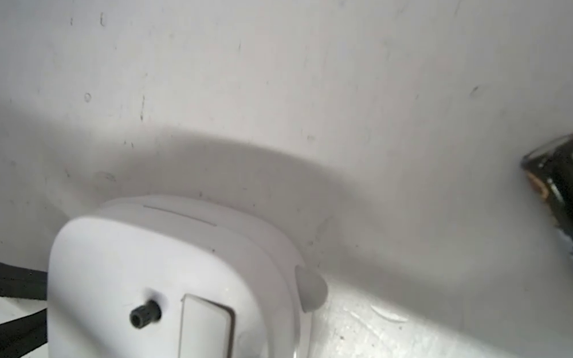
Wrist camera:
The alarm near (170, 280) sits 10.6 centimetres from the camera.
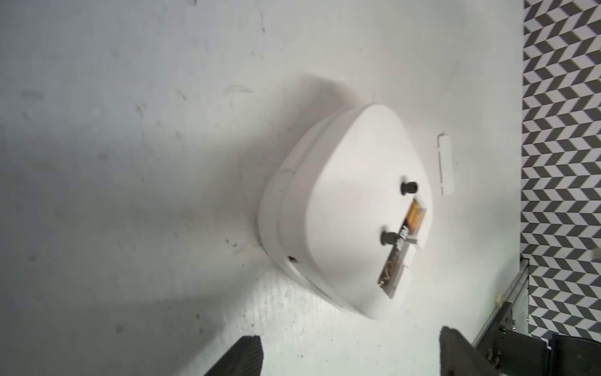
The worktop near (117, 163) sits 8.8 centimetres from the camera.
